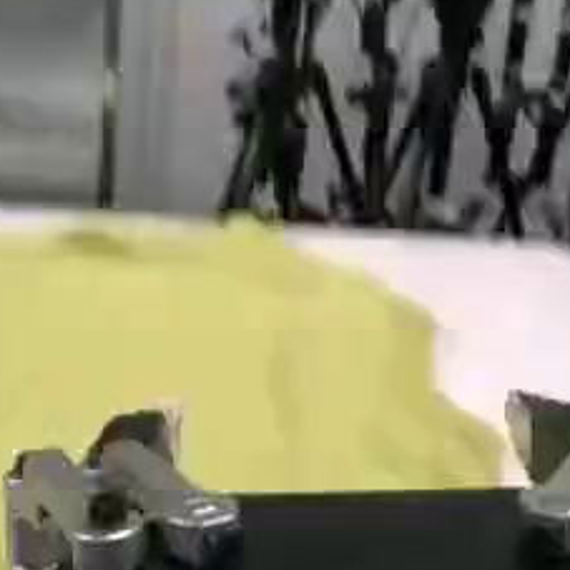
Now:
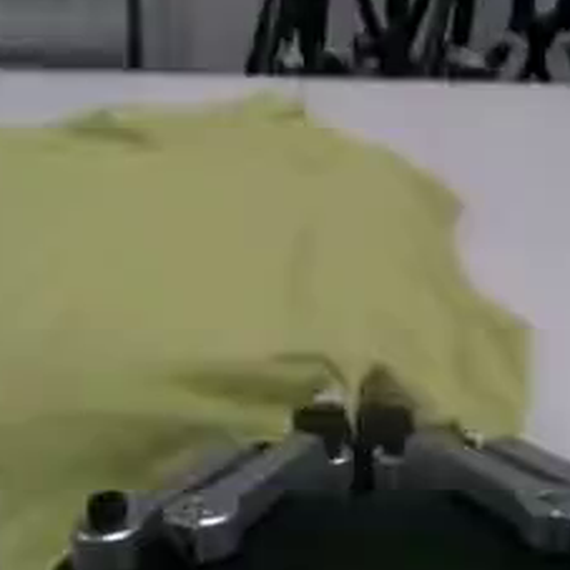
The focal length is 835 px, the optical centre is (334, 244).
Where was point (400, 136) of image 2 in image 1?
[372, 292]
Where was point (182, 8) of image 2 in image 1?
[158, 149]
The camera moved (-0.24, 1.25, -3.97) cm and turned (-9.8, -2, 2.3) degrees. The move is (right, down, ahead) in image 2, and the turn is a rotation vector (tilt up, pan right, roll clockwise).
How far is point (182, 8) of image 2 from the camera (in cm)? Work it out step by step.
Match in image 1: (158, 149)
Lens distortion: small
Without the rotation = (158, 149) rotated by (9.8, 2, -2.3) degrees = (176, 8)
Disparity in x = 176 - 182 = -6 px, too small to triangulate
Depth ≈ 169.7 cm
